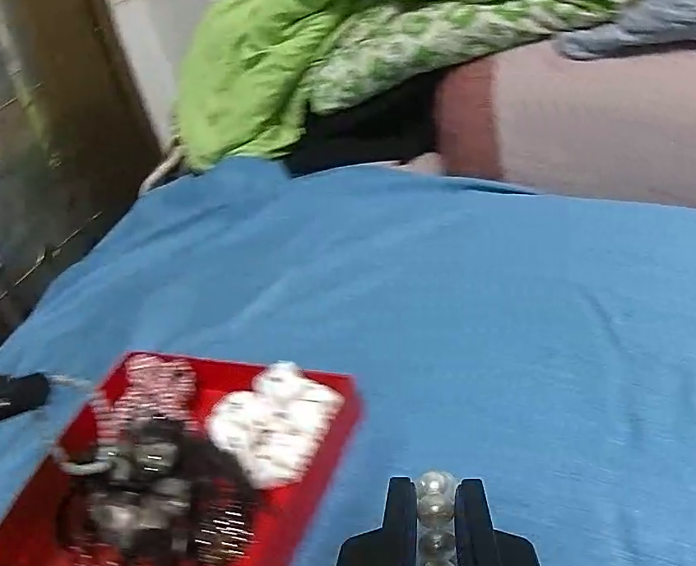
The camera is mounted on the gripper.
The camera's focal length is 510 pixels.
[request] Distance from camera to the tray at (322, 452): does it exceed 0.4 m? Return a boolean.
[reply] false
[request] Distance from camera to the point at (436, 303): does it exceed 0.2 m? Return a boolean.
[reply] true
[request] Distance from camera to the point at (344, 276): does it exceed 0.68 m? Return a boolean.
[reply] false
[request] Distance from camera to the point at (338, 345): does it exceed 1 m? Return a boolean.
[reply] false
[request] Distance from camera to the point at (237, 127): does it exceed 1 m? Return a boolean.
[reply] false
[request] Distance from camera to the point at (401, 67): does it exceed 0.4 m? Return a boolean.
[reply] true
